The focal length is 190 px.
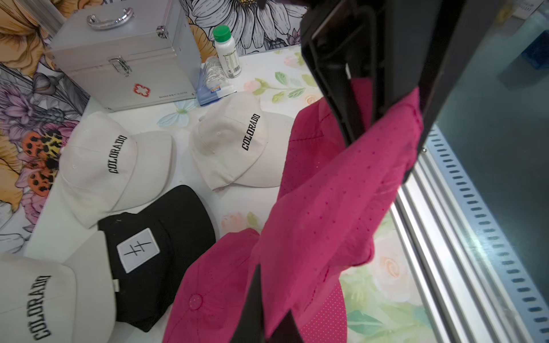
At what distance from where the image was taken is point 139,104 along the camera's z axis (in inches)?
20.06

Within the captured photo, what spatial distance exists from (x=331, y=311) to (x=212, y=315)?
0.16m

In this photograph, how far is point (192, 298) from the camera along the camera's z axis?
247 mm

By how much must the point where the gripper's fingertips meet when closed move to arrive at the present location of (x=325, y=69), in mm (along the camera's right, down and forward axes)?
(30, -99, 8)

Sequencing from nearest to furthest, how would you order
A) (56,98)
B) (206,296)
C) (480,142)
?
(206,296) < (480,142) < (56,98)

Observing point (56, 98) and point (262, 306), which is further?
point (56, 98)

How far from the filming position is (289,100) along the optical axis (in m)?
0.47

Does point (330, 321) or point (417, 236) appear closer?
point (330, 321)

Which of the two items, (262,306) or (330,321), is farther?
(330,321)

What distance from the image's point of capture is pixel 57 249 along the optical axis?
0.38m

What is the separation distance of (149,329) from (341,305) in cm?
29.3

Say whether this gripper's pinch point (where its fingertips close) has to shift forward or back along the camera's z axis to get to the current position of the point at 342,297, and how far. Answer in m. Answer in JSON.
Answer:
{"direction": "forward", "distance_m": 0.183}

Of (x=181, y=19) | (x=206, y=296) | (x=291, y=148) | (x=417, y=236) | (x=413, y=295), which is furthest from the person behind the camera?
(x=181, y=19)

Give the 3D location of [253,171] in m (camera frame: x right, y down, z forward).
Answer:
(-0.031, 0.010, 0.386)

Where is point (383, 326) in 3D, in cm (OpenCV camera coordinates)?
(16.5, 21.5, 27.5)

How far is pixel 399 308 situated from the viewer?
0.28 meters

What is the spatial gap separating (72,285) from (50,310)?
3.5 centimetres

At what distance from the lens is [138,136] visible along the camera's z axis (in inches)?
18.26

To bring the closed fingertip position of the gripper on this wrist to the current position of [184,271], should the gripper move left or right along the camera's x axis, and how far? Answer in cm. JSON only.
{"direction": "left", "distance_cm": 14.2}

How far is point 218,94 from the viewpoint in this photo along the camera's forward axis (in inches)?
19.21

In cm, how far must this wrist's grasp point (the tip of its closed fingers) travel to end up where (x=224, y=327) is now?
19.7

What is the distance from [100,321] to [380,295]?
0.41 meters

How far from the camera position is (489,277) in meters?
0.28

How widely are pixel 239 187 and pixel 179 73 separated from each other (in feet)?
0.95

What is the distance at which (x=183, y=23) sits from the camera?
1.551 ft

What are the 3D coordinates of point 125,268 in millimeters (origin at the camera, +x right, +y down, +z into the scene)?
(-217, 147, 293)

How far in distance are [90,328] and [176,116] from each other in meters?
0.40
